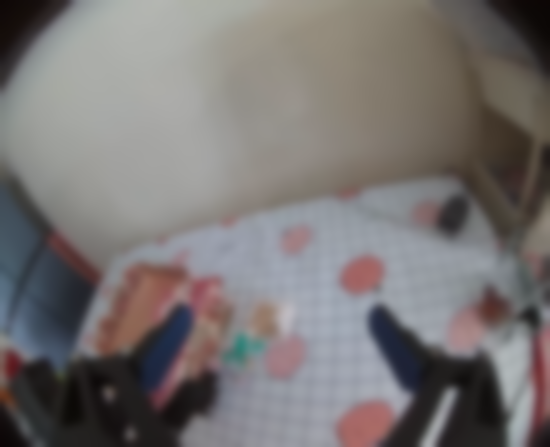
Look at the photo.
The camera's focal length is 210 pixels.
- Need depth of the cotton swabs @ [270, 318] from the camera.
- 283mm
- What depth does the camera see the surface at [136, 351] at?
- 64mm
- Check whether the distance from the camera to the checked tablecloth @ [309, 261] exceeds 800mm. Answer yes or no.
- no
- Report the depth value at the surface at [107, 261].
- 1065mm
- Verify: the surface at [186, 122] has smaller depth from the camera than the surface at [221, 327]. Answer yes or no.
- no
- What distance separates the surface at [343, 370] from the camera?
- 223mm
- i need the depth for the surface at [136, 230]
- 749mm
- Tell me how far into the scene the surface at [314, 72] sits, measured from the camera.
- 299mm
